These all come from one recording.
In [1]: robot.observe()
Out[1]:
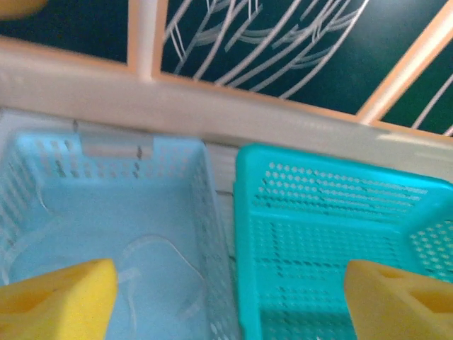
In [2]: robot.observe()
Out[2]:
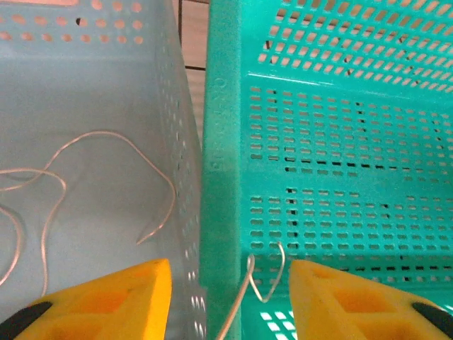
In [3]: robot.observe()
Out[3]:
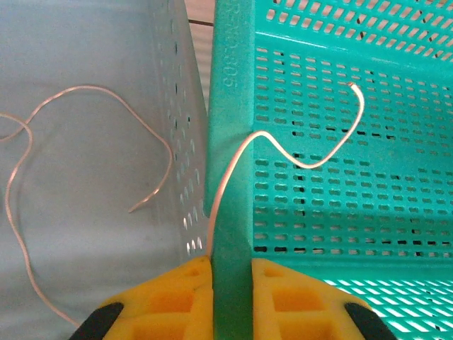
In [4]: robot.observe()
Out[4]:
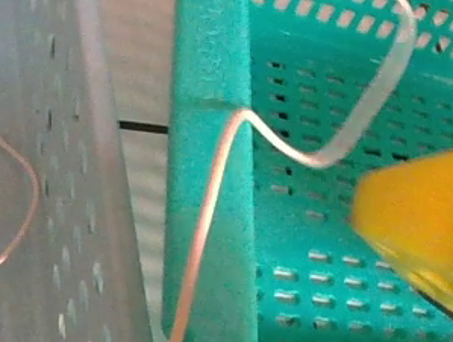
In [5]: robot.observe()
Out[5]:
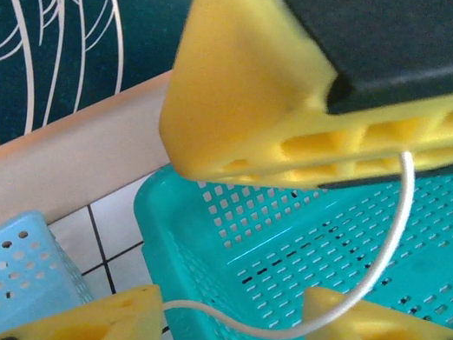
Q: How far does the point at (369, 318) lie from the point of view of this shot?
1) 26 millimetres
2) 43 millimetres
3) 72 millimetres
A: 3
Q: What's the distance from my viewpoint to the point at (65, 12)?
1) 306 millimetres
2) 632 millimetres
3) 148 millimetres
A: 1
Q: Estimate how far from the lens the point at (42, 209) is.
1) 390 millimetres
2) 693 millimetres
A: 1
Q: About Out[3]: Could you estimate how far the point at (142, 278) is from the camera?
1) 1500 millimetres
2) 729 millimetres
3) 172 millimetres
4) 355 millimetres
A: 3
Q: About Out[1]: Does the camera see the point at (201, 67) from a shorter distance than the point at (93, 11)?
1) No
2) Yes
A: 1
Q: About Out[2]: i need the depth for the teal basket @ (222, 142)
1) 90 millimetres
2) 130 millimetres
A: 2
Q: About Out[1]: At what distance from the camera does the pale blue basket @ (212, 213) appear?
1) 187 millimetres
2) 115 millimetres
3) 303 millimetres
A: 3
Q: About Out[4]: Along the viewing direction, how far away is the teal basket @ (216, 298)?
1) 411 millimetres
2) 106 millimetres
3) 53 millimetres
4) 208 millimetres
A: 2
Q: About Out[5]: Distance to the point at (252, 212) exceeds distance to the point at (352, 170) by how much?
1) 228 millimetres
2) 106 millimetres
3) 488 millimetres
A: 1
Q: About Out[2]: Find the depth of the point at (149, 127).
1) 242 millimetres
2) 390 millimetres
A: 1
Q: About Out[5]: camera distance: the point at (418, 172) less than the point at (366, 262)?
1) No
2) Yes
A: 2
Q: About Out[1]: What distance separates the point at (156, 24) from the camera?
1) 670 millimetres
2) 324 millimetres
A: 2
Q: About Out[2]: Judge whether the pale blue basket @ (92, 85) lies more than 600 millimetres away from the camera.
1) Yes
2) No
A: 2
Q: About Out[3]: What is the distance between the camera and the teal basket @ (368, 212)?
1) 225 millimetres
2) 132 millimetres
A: 1
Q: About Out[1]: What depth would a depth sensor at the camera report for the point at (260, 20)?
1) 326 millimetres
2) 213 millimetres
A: 1
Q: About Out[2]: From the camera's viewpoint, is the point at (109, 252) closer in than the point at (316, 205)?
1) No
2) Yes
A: 2
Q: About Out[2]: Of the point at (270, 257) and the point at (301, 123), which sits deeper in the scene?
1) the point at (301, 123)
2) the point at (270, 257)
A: 1
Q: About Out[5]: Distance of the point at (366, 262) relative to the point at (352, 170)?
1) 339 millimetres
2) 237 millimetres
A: 2
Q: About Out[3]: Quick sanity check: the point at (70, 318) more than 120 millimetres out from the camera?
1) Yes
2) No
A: 1
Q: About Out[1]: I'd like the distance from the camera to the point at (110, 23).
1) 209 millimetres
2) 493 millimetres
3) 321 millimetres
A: 3
